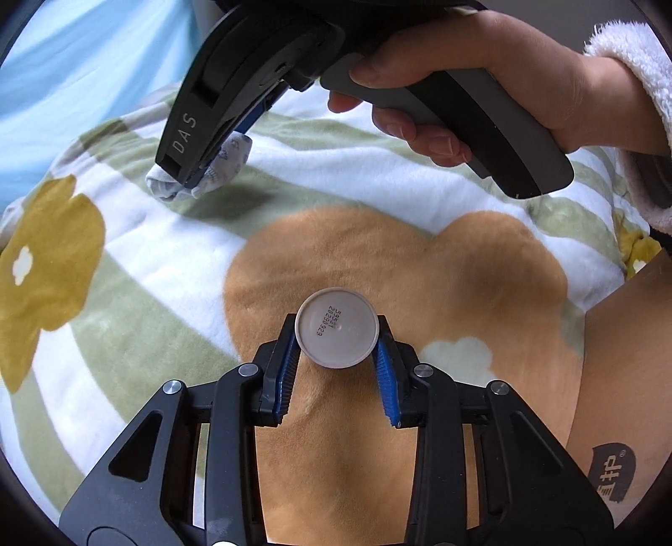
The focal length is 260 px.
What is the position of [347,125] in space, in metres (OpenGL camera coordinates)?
(0.012, 0.153, -0.275)

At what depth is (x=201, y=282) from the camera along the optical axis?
0.139m

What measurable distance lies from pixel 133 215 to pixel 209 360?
0.509 ft

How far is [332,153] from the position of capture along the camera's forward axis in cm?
21.9

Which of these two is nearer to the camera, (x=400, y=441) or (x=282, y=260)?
(x=400, y=441)

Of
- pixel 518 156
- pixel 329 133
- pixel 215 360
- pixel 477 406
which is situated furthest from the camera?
pixel 329 133

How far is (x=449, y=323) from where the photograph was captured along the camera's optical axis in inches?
5.46

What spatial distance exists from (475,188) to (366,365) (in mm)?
171

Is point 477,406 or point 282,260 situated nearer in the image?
point 477,406

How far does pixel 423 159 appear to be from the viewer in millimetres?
213

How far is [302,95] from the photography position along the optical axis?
30.7cm

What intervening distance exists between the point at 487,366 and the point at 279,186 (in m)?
0.194

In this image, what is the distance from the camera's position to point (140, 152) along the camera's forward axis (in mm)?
217

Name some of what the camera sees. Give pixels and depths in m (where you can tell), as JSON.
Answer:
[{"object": "sock", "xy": [222, 167], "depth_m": 0.156}, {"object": "small round grey container", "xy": [336, 327], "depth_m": 0.100}, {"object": "brown cardboard box", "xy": [622, 399]}]

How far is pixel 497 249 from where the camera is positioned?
16.6 centimetres

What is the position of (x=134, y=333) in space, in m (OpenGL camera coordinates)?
(-0.119, -0.045, -0.113)

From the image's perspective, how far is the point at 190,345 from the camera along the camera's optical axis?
0.116m

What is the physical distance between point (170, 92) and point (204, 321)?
520 mm
